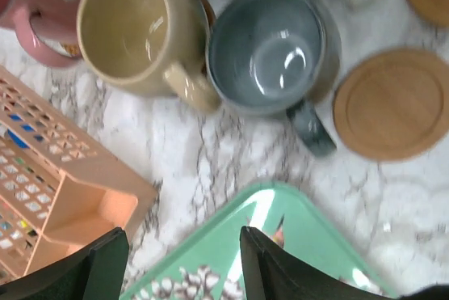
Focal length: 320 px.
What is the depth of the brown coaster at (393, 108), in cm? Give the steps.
Physical span ≈ 8.7 cm
Opposite edges: (393, 50), (393, 159)
Apparent span = 159 - 50 = 109 px
Depth = focal length * physical span / apparent span = 320 * 8.7 / 109 = 25.5 cm
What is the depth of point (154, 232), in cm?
38.8
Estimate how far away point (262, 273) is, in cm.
10.0
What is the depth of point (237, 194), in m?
0.335
